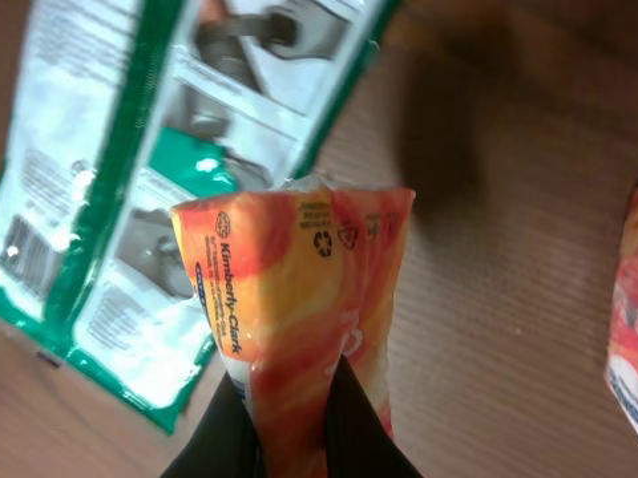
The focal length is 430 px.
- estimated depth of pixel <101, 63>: 164 millimetres
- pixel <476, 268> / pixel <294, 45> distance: 105 millimetres
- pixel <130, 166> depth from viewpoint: 174 millimetres
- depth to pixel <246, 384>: 69 millimetres
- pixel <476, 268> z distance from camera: 167 millimetres
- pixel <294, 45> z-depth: 147 millimetres
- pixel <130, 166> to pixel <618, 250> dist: 184 millimetres
